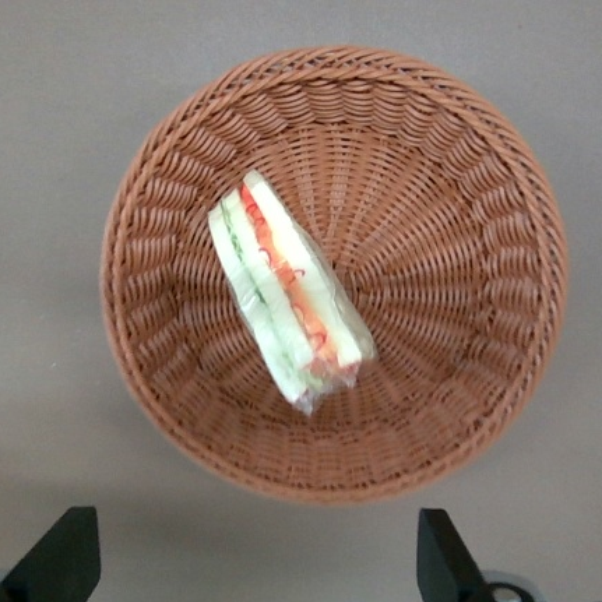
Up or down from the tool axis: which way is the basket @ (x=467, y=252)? up
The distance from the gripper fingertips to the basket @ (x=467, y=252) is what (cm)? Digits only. 26.6
